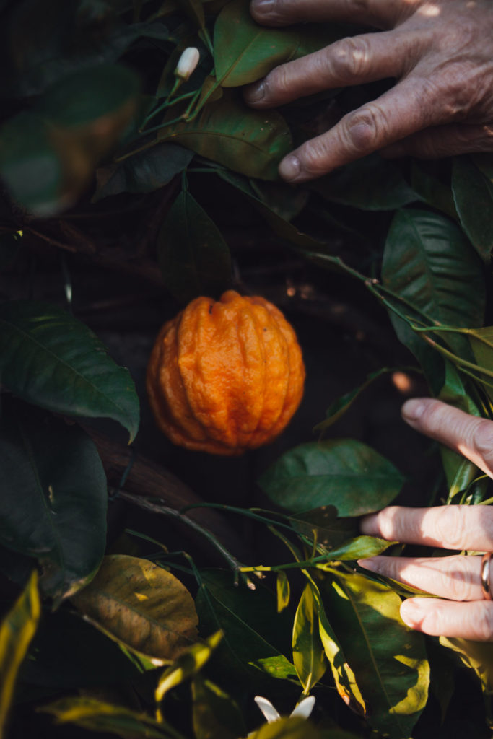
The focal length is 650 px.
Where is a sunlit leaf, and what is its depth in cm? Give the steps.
Pixel: (333, 478)
Edge pixels: (260, 478), (402, 479)
Apparent size = sqrt((402 - 260)**2 + (479 - 478)**2) = 142 px
Real size ~ 7.3 cm
Distance = focal length * real size / apparent size = 650 * 7.3 / 142 = 33.4 cm
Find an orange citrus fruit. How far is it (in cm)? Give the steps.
Pixel: (225, 374)
Edge pixels: (178, 443), (271, 303)
Apparent size = sqrt((271 - 178)**2 + (443 - 303)**2) = 168 px
Real size ~ 7.9 cm
Distance = focal length * real size / apparent size = 650 * 7.9 / 168 = 30.6 cm
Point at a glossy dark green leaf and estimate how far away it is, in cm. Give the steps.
Pixel: (432, 281)
Edge pixels: (418, 210), (437, 392)
Apparent size = sqrt((437 - 418)**2 + (392 - 210)**2) = 183 px
Real size ~ 9.3 cm
Distance = focal length * real size / apparent size = 650 * 9.3 / 183 = 33.0 cm
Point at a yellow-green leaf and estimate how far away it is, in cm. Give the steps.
Pixel: (141, 608)
Edge pixels: (94, 578), (193, 640)
Apparent size = sqrt((193 - 94)**2 + (640 - 578)**2) = 117 px
Real size ~ 4.8 cm
Distance = focal length * real size / apparent size = 650 * 4.8 / 117 = 26.7 cm
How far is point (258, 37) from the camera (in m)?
0.298
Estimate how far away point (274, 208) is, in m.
0.327
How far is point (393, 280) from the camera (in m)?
0.332
